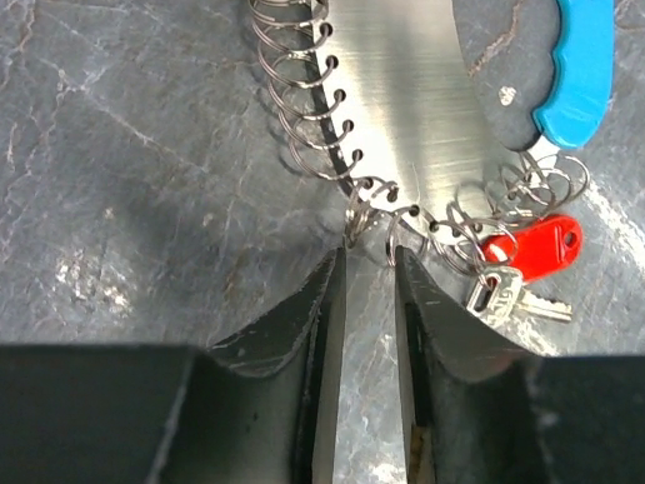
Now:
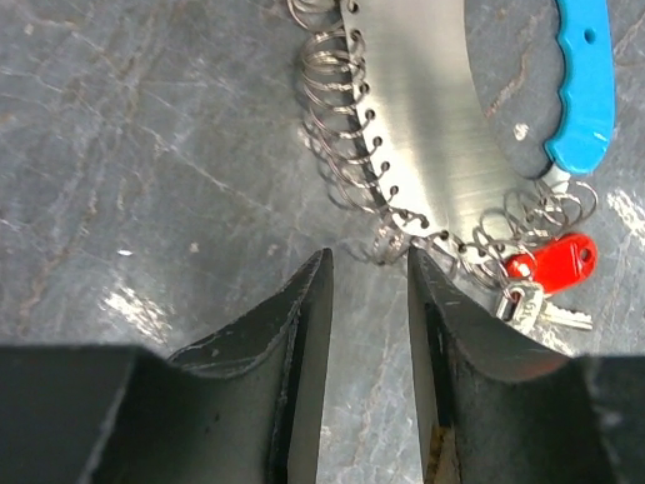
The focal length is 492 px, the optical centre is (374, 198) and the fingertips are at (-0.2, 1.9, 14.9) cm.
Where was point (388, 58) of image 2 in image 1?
out of view
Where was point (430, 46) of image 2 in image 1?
out of view
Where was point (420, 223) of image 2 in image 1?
[387, 196]
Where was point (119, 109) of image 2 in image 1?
[8, 33]
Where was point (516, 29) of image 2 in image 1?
out of view
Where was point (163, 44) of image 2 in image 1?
out of view
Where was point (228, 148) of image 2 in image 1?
[154, 93]
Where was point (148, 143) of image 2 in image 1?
[48, 80]
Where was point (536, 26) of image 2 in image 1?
out of view
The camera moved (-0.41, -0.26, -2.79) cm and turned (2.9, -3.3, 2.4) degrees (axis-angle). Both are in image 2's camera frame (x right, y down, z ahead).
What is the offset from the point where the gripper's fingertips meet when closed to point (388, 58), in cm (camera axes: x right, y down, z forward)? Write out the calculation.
Match in image 1: out of view, so can't triangulate
Estimated depth ~ 17.9 cm
Right of the camera = (x - centre x) * depth / focal length = (388 - 374) * 17.9 / 492 = 0.5 cm
Down from the camera = (y - centre y) * depth / focal length = (58 - 198) * 17.9 / 492 = -5.1 cm
Offset = (right, down, depth) - fingertips = (0.5, -5.1, 17.9) - (-0.2, 1.9, 14.9) = (0.7, -7.0, 3.0) cm
Between the fingers? no
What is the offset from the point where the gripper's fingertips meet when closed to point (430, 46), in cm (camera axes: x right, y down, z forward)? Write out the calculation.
Match in image 1: out of view, so can't triangulate
Estimated depth ~ 18.6 cm
Right of the camera = (x - centre x) * depth / focal length = (430 - 374) * 18.6 / 492 = 2.1 cm
Down from the camera = (y - centre y) * depth / focal length = (46 - 198) * 18.6 / 492 = -5.7 cm
Offset = (right, down, depth) - fingertips = (2.1, -5.7, 18.6) - (-0.2, 1.9, 14.9) = (2.3, -7.6, 3.7) cm
Between the fingers? no
